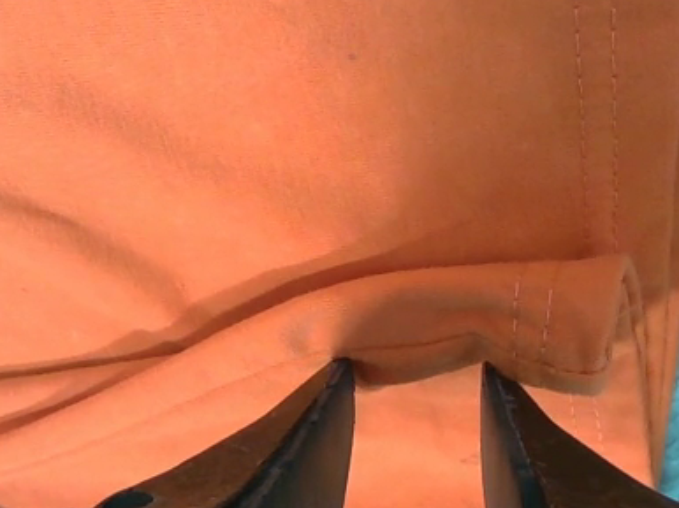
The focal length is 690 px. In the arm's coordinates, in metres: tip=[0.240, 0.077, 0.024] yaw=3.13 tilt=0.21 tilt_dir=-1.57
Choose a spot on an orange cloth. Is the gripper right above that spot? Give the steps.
Orange cloth: at (208, 137)
Spot straight below the gripper: (416, 364)
Offset right in the picture ≈ -0.037 m
Offset up in the picture ≈ 0.052 m
Picture right, in the arm's axes = (cos(yaw), sin(yaw)) = (cos(3.13), sin(3.13)) = (-1.000, 0.012)
Picture up, in the arm's axes = (-sin(yaw), cos(yaw)) = (-0.012, -1.000)
Move = offset right × picture right + offset up × picture up = -0.037 × (-1.000, 0.012) + 0.052 × (-0.012, -1.000) = (0.036, -0.052) m
Target = tip + move = (0.240, 0.077) + (0.036, -0.052) = (0.276, 0.025) m
Distance to move = √(0.036² + (-0.052)²) = 0.063 m
Lined up (within 0.02 m)? 0.063 ≥ 0.02, so no
